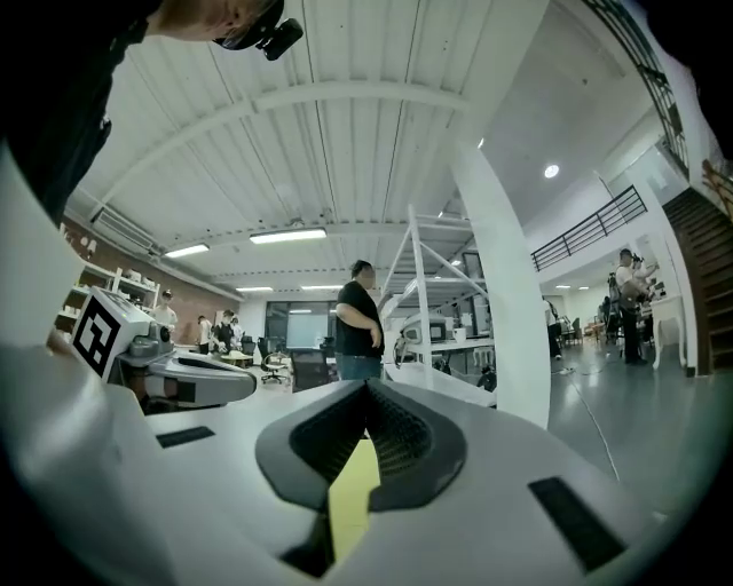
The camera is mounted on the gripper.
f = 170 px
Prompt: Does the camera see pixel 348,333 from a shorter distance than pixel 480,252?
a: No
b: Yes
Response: a

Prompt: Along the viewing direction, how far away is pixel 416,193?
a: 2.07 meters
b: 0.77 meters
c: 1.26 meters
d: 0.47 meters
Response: a

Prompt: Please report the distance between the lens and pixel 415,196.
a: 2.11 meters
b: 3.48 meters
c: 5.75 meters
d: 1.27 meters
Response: a

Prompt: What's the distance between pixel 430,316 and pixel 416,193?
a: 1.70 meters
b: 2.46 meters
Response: a

